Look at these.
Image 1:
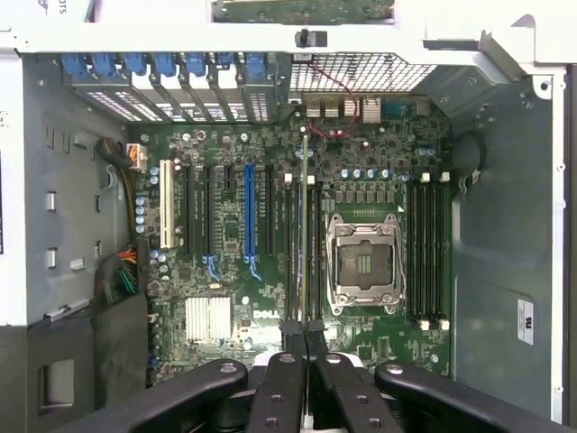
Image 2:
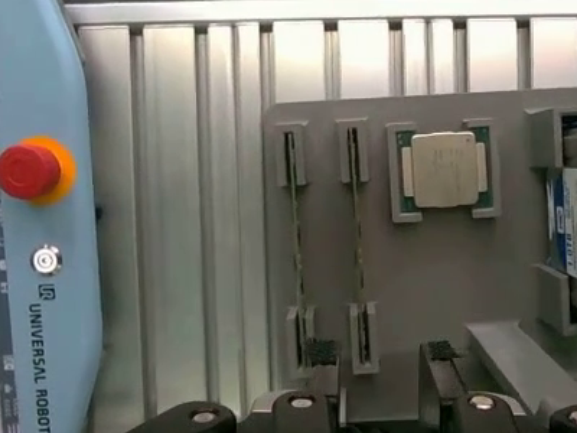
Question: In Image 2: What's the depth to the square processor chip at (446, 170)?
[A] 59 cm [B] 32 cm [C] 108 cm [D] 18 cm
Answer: B

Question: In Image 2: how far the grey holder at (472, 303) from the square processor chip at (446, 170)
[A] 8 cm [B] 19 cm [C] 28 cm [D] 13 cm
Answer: A

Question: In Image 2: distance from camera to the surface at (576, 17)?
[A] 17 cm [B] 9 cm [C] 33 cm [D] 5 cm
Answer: C

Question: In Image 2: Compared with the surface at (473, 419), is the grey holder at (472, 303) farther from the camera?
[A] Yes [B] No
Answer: A

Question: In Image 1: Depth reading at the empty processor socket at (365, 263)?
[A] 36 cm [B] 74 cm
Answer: A

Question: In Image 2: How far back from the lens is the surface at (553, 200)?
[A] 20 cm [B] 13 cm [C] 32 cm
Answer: C

